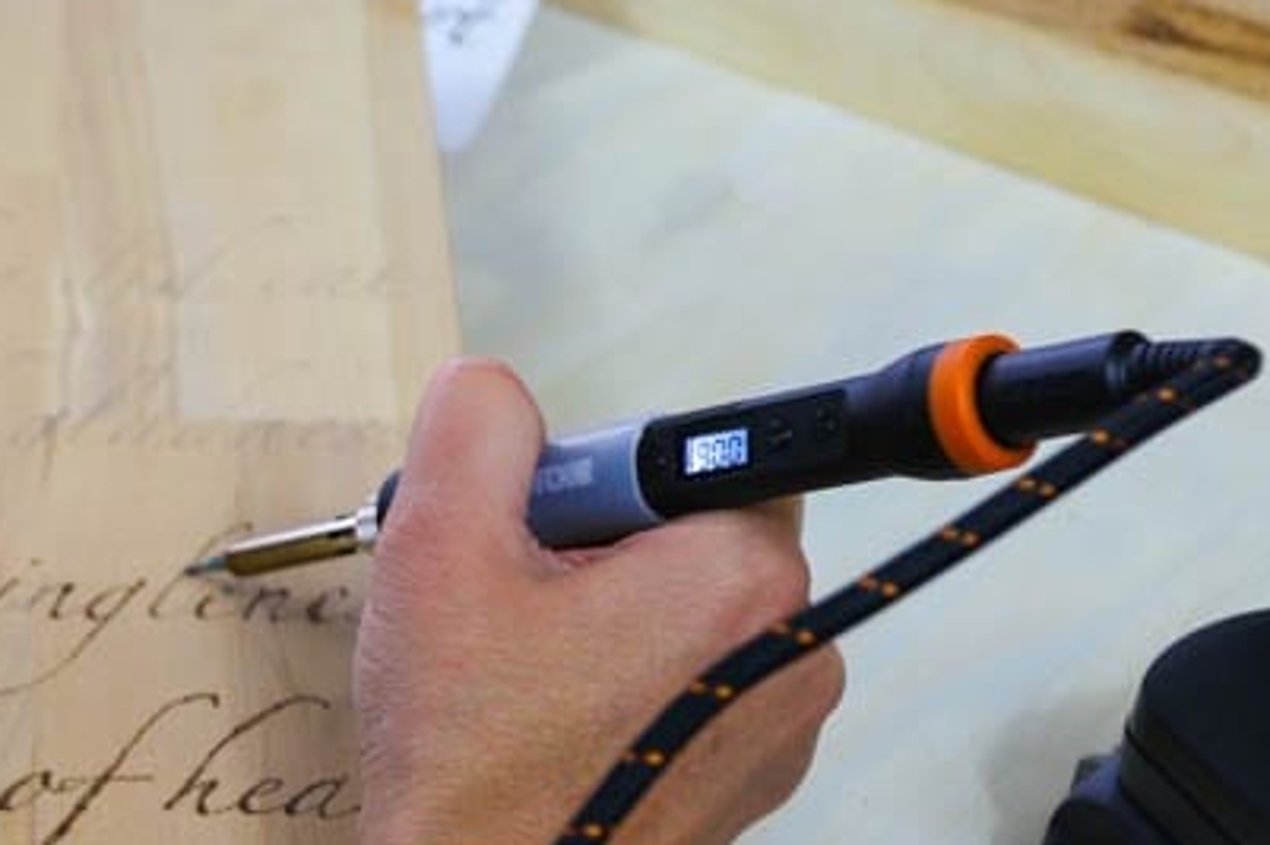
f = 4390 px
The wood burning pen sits 94.6 centimetres from the camera.
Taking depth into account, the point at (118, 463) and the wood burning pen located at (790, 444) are 21.8 centimetres apart.
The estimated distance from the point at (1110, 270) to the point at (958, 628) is 19.3 centimetres.
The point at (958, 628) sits 111.7 centimetres from the camera.
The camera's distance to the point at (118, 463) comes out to 111.2 centimetres.
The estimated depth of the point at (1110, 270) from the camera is 126.0 centimetres.
